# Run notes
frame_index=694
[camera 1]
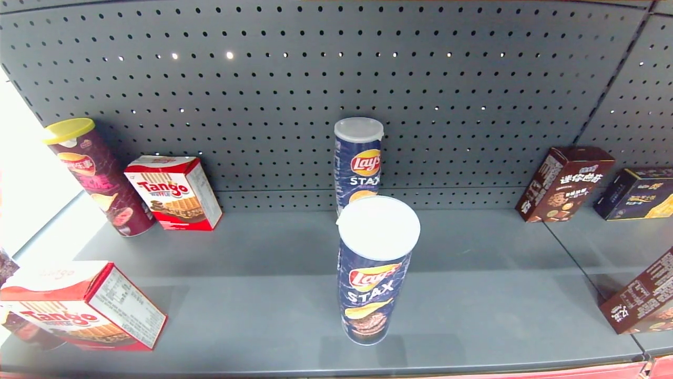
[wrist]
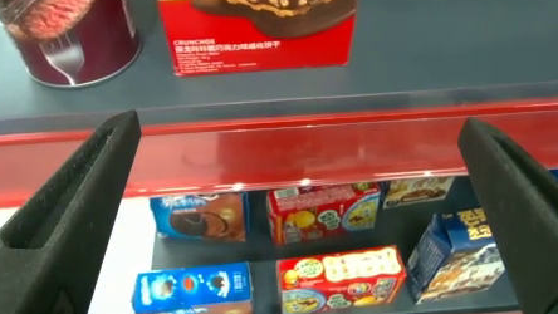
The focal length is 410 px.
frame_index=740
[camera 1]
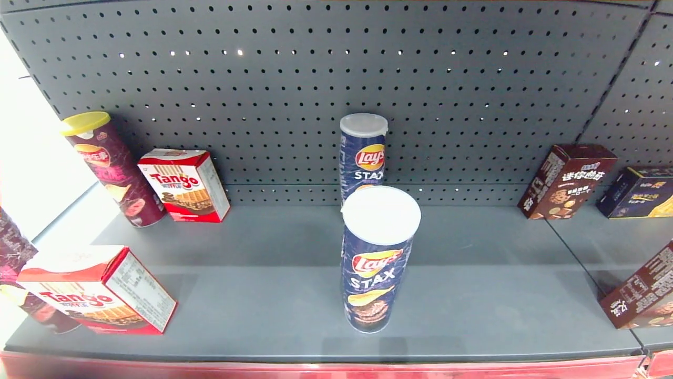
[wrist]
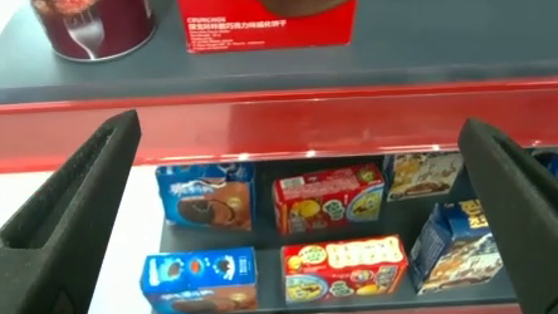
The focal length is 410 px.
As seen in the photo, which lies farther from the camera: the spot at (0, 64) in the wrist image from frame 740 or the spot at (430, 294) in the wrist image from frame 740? spot at (430, 294) in the wrist image from frame 740
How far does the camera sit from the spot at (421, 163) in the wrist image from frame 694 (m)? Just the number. 0.224
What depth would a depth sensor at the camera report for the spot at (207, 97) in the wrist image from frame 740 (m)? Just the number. 0.221
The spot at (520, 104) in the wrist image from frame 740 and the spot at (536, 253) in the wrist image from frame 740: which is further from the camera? spot at (520, 104) in the wrist image from frame 740
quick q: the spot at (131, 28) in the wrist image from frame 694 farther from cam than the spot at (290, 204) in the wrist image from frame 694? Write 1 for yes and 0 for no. 0
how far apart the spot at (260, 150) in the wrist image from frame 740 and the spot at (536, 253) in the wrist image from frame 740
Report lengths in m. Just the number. 0.160
